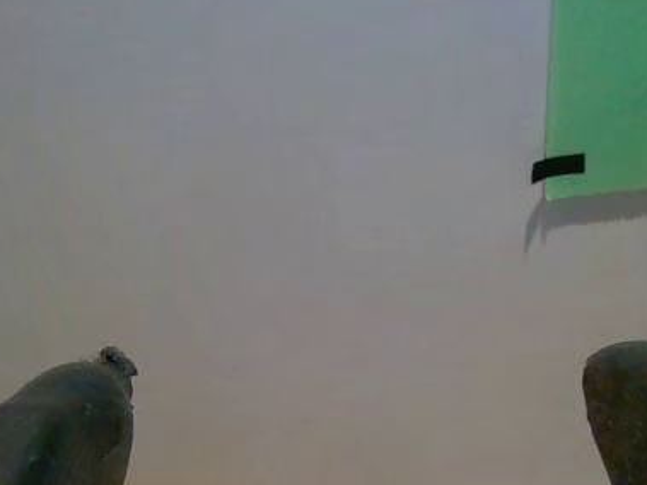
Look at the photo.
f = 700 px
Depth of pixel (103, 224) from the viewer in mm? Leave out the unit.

596

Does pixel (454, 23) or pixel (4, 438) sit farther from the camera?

pixel (454, 23)

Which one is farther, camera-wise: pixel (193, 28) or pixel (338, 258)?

pixel (338, 258)

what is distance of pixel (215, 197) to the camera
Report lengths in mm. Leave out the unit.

584

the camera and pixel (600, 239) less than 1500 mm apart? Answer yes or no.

Yes.

